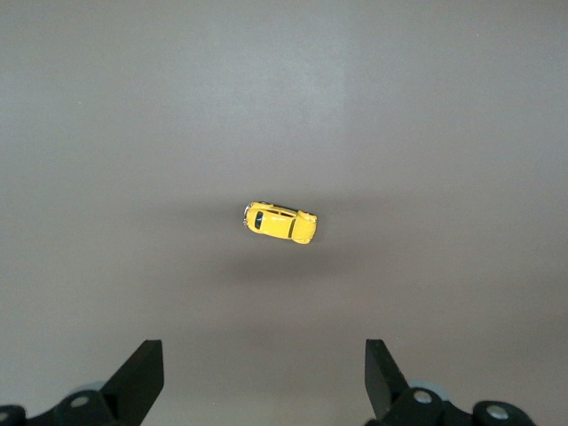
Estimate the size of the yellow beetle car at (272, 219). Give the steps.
Physical size ≈ 11.0 cm
Endpoints: (244, 213), (315, 230)
Size in the image = √((315 - 244)² + (230 - 213)²) = 73 px
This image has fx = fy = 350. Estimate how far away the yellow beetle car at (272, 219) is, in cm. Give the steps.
Depth = focal length · physical size / size in the image = 350 · 11.0 / 73 = 52.7 cm
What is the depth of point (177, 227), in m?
0.533
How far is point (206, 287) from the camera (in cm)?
55.5
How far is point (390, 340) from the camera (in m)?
0.579
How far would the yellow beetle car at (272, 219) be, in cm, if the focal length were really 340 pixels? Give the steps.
Depth = focal length · physical size / size in the image = 340 · 11.0 / 73 = 51.2 cm
